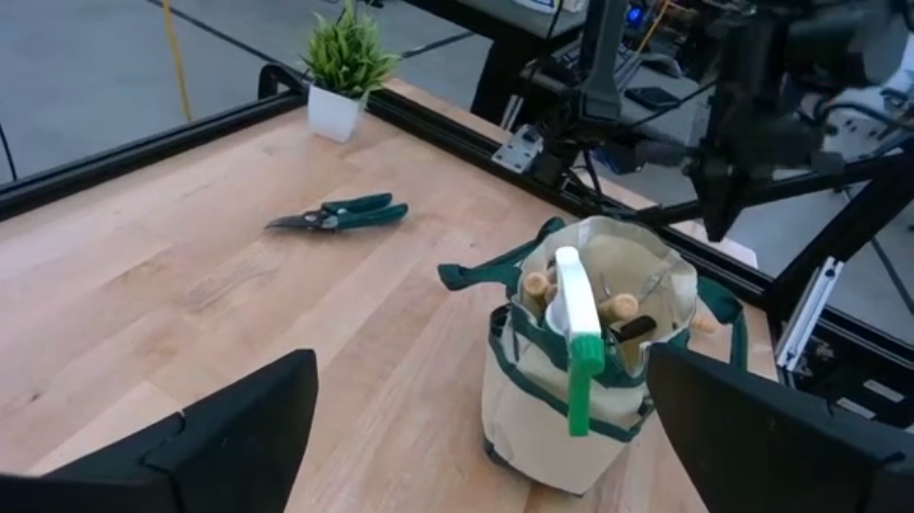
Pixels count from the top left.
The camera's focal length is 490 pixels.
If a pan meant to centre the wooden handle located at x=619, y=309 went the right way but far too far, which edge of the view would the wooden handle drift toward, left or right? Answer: Left
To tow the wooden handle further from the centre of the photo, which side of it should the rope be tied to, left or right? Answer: Right
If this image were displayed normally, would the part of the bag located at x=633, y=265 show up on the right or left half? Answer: Right
